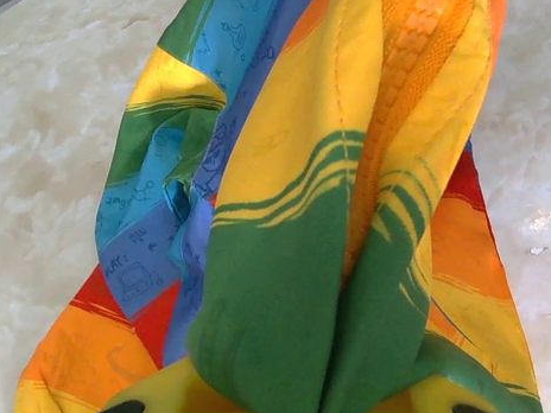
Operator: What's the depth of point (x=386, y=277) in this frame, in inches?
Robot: About 2.6 in from the camera.
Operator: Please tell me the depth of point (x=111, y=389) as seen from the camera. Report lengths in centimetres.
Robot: The depth is 32.4 cm.
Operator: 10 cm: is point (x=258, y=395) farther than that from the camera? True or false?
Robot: False.
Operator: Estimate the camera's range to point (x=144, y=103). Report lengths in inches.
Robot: 13.6 in or so.
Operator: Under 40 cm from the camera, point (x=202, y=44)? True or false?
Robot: True.
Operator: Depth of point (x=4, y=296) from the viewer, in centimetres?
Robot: Depth: 37.0 cm.
